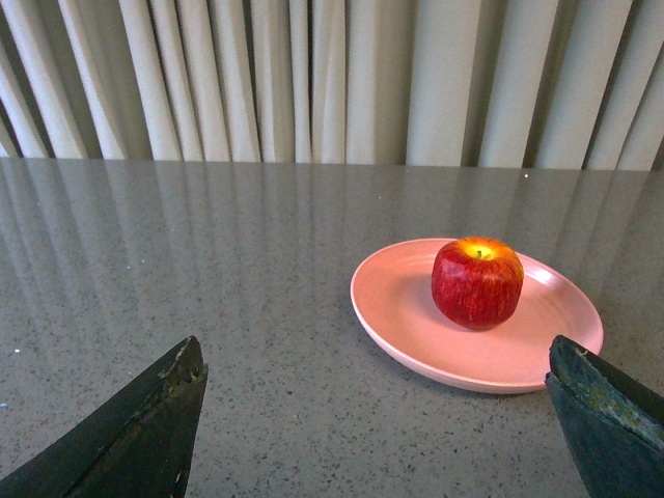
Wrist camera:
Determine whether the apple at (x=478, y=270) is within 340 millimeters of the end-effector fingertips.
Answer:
Yes.
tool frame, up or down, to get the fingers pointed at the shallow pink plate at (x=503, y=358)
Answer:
Move the gripper down.
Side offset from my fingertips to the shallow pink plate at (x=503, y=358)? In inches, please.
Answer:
4.8 inches to the right, approximately.
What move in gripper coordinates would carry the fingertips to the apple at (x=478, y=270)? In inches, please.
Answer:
The gripper should go 3.9 inches to the right, 3.6 inches down and 7.1 inches forward.
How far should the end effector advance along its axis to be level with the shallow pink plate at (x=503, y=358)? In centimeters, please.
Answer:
Something like 15.5 centimeters.
